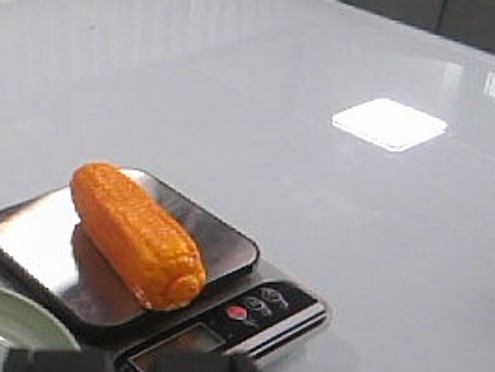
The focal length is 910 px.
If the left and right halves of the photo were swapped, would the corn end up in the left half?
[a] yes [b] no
b

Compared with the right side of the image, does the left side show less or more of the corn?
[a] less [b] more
b

